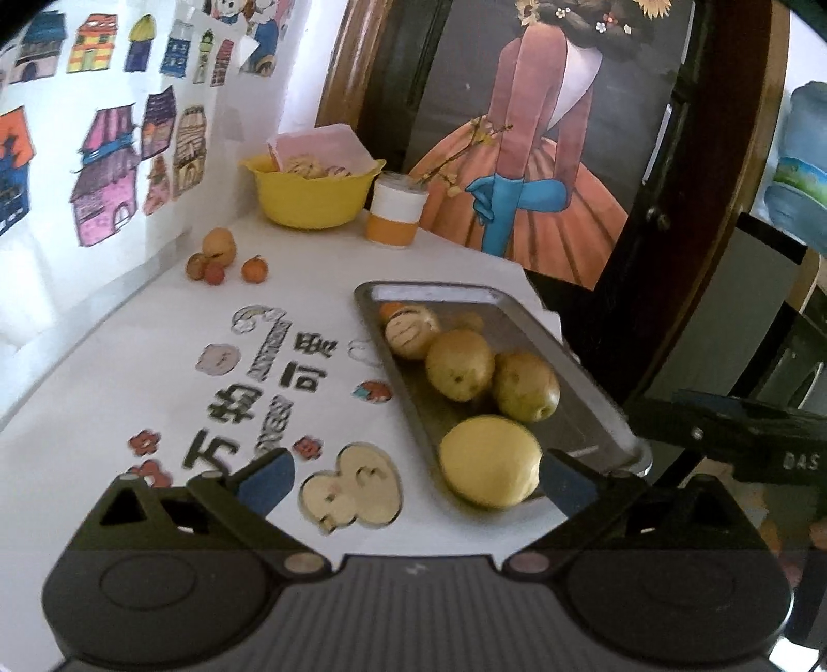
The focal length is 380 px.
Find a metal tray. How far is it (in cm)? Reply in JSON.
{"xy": [587, 425], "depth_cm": 31.4}
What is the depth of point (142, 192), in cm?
25.3
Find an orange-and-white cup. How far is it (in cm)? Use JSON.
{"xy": [400, 199], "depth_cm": 51.9}
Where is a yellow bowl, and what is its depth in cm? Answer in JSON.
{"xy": [294, 201], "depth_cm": 47.9}
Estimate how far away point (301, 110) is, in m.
0.559
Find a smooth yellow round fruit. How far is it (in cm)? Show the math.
Position in the image: (489, 456)
Opposite edges: (484, 506), (495, 415)
Apparent size = sqrt((495 - 484)**2 + (506 - 415)**2) = 92 px
True size ~ 5.5 cm
Distance from the camera = focal length * true size / apparent size = 380 * 5.5 / 92 = 22.7 cm
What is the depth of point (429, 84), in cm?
69.7
